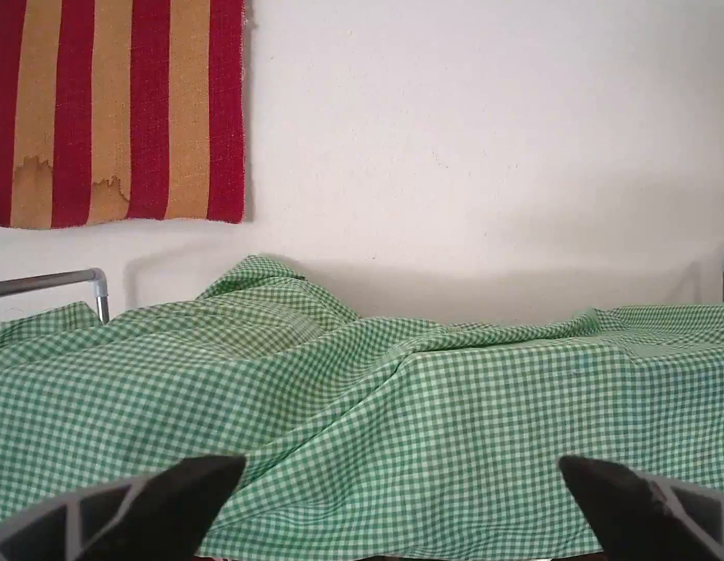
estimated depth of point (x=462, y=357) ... 33.1 cm
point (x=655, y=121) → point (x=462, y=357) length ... 58.4 cm
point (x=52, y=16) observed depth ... 62.0 cm
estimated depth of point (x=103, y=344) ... 32.9 cm
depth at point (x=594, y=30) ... 68.4 cm
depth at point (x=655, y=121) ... 69.2 cm
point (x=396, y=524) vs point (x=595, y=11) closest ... Point (x=396, y=524)
